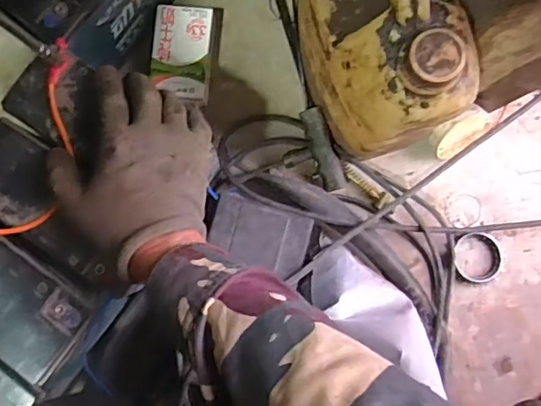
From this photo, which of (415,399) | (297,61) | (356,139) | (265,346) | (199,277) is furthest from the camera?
(297,61)

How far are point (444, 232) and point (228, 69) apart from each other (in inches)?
12.10

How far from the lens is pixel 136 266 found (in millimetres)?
417

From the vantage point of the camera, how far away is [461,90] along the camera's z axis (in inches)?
16.30

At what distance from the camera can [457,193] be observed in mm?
652

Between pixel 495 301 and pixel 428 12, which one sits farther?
pixel 495 301

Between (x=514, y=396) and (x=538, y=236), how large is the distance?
0.178 m

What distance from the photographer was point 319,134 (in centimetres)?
61.3

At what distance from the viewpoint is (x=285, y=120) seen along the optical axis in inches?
25.19

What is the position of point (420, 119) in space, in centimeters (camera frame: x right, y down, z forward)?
(11.3, -6.4, 42.3)

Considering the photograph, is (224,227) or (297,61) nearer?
(224,227)

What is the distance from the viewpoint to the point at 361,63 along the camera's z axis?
0.425 metres

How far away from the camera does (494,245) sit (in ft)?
2.116

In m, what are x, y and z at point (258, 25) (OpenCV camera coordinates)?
(-0.014, -0.215, 0.657)

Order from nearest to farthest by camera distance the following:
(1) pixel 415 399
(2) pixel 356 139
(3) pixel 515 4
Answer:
(1) pixel 415 399 → (3) pixel 515 4 → (2) pixel 356 139

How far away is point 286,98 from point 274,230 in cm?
16.9

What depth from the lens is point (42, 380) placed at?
46.5cm

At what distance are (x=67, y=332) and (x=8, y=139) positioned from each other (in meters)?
0.172

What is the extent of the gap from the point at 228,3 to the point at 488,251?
1.372 feet

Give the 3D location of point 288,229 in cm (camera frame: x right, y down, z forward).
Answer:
(1.8, 2.6, 57.8)

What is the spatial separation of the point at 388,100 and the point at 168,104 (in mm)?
180

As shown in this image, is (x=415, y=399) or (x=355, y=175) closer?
(x=415, y=399)

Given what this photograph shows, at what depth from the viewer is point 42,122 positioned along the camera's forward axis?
47.1cm
